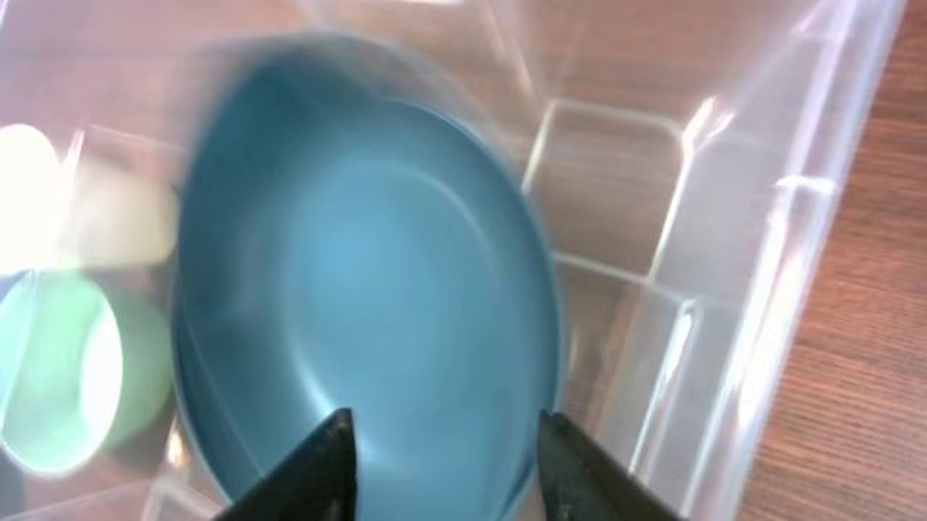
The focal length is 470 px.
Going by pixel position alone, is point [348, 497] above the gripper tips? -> no
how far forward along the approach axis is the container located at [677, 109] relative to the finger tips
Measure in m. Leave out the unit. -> 0.161
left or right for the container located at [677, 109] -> right
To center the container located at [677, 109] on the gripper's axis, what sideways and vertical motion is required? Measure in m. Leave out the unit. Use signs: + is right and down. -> [0.102, -0.044]
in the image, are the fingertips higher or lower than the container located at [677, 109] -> lower
